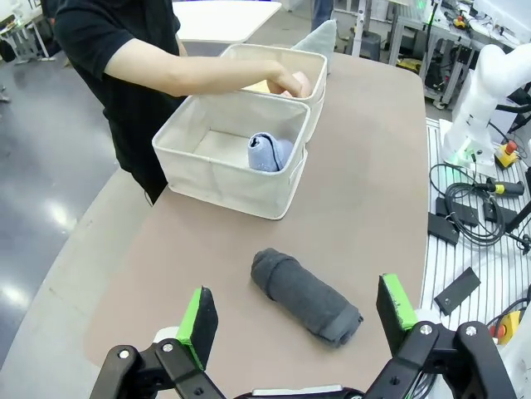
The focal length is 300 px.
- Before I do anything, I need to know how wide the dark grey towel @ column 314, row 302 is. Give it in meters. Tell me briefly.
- About 0.069 metres.
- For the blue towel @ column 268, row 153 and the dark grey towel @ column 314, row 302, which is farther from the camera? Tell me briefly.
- The more distant is the blue towel.
